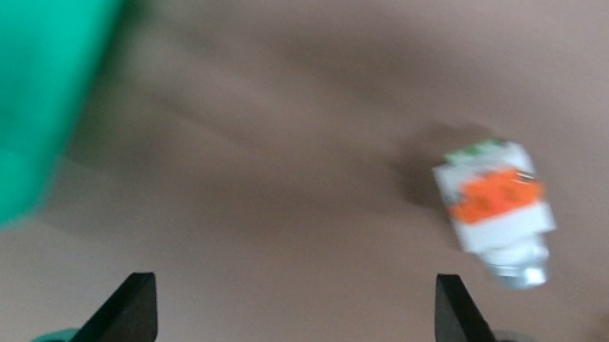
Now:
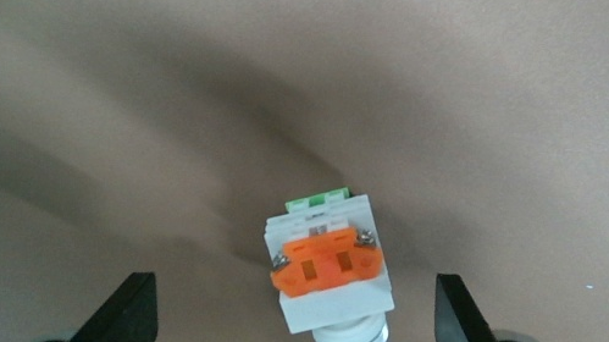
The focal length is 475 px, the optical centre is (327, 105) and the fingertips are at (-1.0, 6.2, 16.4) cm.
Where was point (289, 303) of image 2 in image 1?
[466, 229]
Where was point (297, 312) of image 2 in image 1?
[473, 235]
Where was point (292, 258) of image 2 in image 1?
[464, 194]
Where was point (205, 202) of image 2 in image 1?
[378, 160]
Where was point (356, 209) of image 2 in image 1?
[508, 153]
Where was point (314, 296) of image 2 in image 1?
[486, 222]
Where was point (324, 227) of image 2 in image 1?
[485, 169]
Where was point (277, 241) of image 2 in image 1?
[448, 183]
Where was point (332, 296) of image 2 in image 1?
[500, 222]
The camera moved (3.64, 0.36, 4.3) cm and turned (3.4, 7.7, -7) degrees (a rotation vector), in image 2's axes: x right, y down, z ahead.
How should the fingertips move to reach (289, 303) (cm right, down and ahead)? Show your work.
Match in image 1: (466, 229)
Lens distortion: small
With the camera's turn undone = (466, 229) rotated by (-3.4, -7.7, 7) degrees = (383, 268)
Parallax in x = 383 - 289 = 94 px
Pixels from centre = 383 - 327 = 56 px
Depth = (focal length * move right - pixels from centre * move ahead) / parallax = (475 * 3.64 - 56 * 4.3) / 94 = (1729 - 240.8) / 94 = 1488.2 / 94 = 15.8 cm
Right of the camera = (x - centre x) * depth / focal length = (289 - 327) * 15.8 / 475 = -1.3 cm
Down from the camera = (y - centre y) * depth / focal length = (303 - 105) * 15.8 / 475 = 6.6 cm
Offset = (right, down, depth) - fingertips = (-1.3, 6.6, 15.8) - (-1.0, 6.2, 16.4) = (-0.3, 0.4, -0.6) cm
If I closed now, would that point be between the fingertips? yes
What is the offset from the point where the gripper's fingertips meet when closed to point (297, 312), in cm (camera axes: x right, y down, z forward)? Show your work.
Match in image 1: (473, 235)
Lens distortion: small
With the camera's turn undone = (473, 235) rotated by (-3.4, -7.7, 7) degrees = (389, 274)
Parallax in x = 389 - 297 = 92 px
Pixels from centre = 389 - 327 = 62 px
Depth = (focal length * move right - pixels from centre * move ahead) / parallax = (475 * 3.64 - 62 * 4.3) / 92 = (1729 - 266.6) / 92 = 1462.4 / 92 = 15.9 cm
Right of the camera = (x - centre x) * depth / focal length = (297 - 327) * 15.9 / 475 = -1.0 cm
Down from the camera = (y - centre y) * depth / focal length = (312 - 105) * 15.9 / 475 = 6.9 cm
Offset = (right, down, depth) - fingertips = (-1.0, 6.9, 15.9) - (-1.0, 6.2, 16.4) = (0.0, 0.7, -0.5) cm
If I closed now, would that point be between the fingertips? yes
